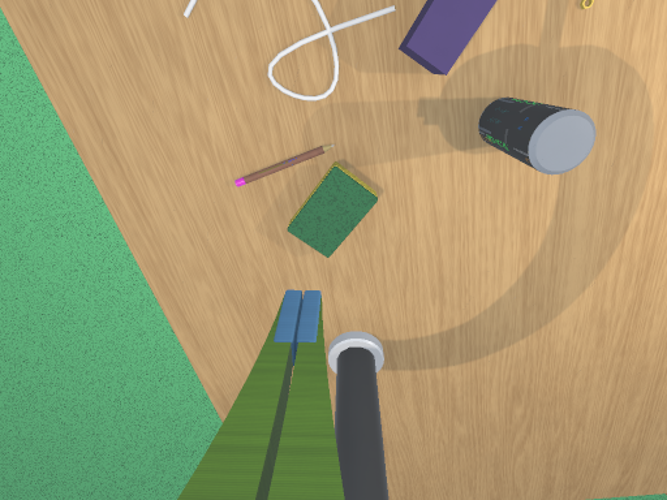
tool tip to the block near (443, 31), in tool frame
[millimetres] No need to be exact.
right: 106 mm, up: 109 mm, forward: 256 mm
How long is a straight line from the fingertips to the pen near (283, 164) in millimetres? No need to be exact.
about 306 mm
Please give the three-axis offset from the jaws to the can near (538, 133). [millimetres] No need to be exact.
right: 176 mm, up: 36 mm, forward: 178 mm
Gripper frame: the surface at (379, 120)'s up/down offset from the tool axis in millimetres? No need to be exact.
up: 23 mm
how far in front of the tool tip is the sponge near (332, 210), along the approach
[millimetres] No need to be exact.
about 277 mm
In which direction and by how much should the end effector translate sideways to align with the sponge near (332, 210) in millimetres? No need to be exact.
right: 4 mm
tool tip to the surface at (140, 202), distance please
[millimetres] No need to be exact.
about 406 mm
